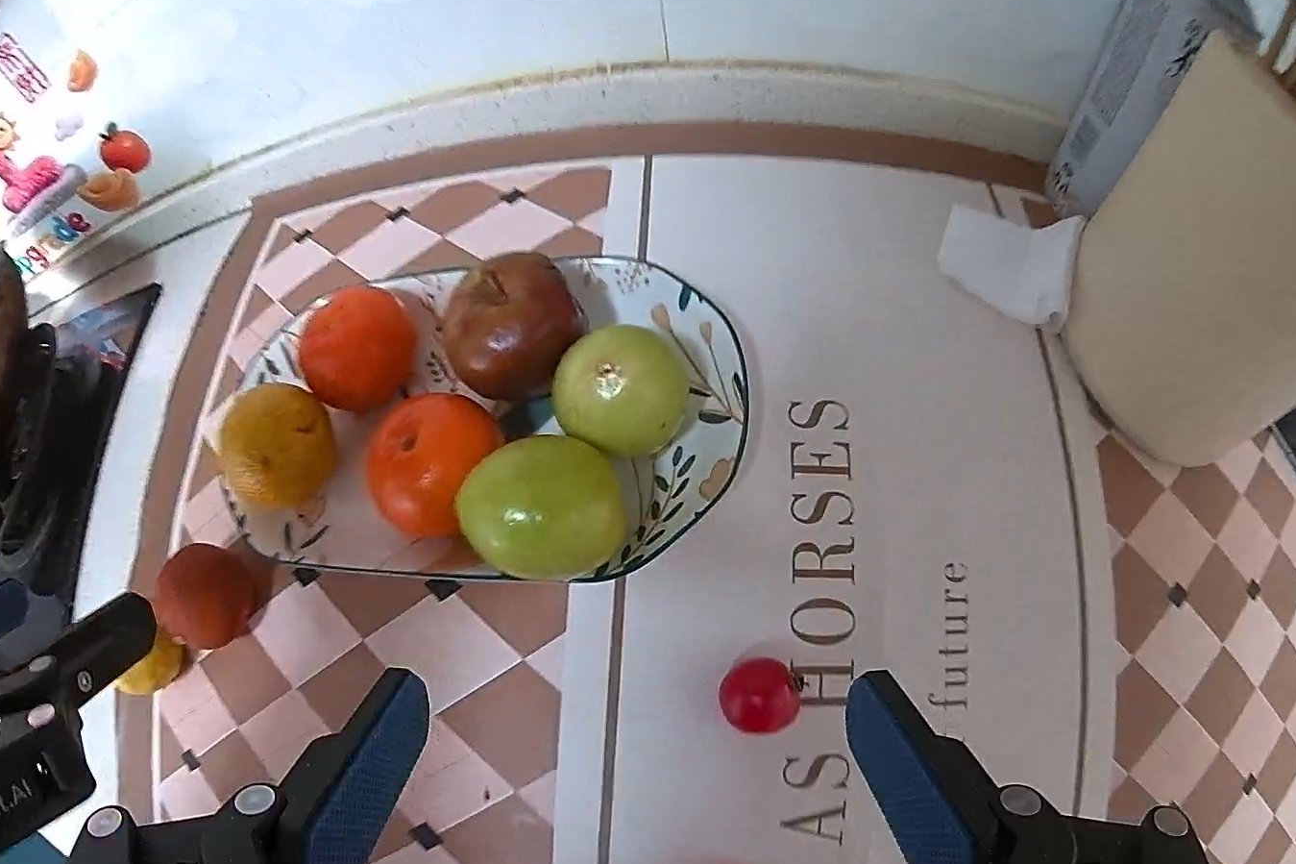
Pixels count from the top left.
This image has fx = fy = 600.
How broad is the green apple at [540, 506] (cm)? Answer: 6.0 cm
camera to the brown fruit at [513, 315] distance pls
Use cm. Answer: 22.8 cm
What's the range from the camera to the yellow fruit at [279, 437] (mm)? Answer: 232 mm
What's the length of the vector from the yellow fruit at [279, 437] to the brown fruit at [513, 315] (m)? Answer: 0.120 m
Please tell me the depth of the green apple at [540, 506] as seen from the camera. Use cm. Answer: 20.6 cm
